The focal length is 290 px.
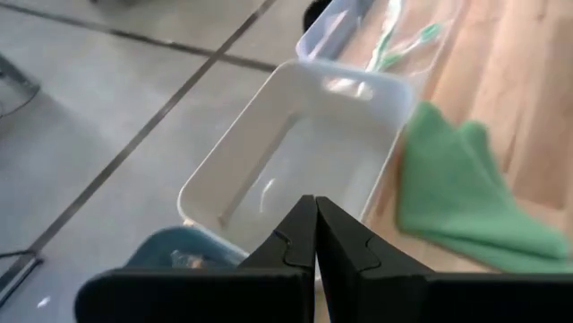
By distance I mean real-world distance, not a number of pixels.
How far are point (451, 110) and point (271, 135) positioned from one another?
207 millimetres

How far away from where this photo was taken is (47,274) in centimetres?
129.9

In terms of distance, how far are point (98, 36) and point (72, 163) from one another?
60.66 inches

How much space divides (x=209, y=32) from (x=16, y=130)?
5.043ft

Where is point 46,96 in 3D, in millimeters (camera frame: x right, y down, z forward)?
(-1862, -517, 2203)

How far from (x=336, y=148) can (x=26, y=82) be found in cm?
292.8

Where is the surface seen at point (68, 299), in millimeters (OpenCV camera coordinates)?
(-929, 571, 1211)

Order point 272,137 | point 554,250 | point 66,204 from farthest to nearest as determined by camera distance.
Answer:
point 66,204, point 272,137, point 554,250

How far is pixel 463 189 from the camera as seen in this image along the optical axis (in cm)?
26.0

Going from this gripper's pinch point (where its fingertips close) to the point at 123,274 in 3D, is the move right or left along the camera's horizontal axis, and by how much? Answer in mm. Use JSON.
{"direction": "left", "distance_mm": 30}

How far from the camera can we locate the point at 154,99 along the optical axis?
1918mm

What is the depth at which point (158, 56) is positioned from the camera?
2219 mm

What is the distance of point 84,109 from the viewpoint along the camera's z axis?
2.004 m

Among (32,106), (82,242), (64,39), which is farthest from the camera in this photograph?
(64,39)

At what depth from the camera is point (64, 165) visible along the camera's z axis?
67.37 inches

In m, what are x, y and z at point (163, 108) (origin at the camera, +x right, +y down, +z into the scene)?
(-0.796, -0.354, 1.840)

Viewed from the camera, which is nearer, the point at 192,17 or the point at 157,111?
the point at 157,111

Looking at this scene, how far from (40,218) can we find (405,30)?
6.190 ft

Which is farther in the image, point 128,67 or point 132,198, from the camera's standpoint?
point 128,67

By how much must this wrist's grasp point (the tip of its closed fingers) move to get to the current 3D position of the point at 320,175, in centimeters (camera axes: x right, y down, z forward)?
(2.5, -0.7, 20.2)

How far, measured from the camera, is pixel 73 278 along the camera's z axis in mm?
1262

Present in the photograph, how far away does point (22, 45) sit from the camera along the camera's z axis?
278.4cm

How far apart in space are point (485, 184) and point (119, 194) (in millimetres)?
1631

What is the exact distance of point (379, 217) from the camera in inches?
10.85

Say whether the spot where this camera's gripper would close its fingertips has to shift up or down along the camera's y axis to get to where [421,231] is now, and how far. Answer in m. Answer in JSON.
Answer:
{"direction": "down", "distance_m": 0.040}

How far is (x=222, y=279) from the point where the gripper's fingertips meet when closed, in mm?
77

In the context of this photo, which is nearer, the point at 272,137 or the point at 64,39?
the point at 272,137
